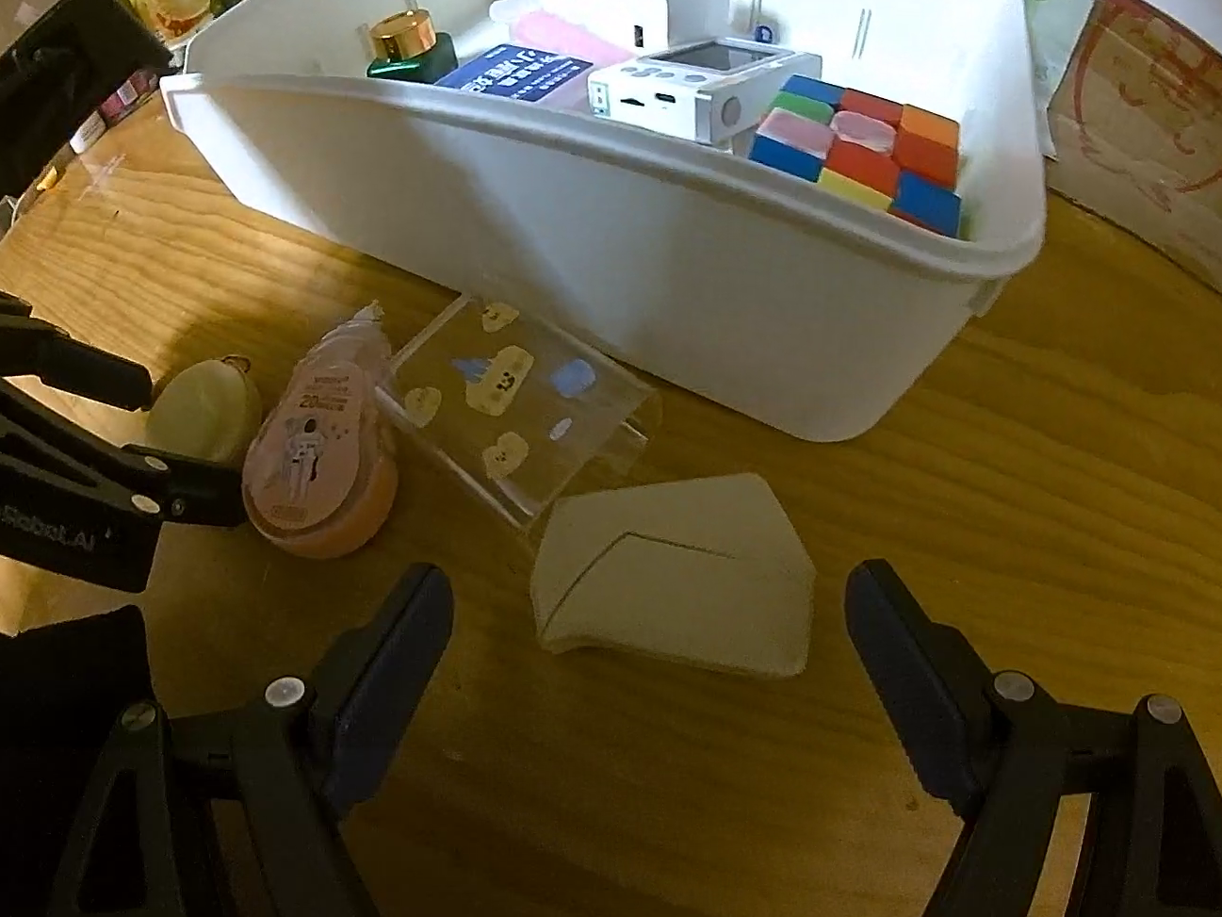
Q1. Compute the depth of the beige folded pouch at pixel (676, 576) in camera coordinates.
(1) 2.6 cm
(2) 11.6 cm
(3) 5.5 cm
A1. 2

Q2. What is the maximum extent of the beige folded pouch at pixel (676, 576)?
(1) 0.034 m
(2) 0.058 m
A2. 2

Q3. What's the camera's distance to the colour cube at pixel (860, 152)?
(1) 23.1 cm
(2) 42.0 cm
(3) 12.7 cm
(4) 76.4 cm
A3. 3

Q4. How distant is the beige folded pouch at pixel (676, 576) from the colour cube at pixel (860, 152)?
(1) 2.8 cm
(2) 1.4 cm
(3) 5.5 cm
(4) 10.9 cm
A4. 4

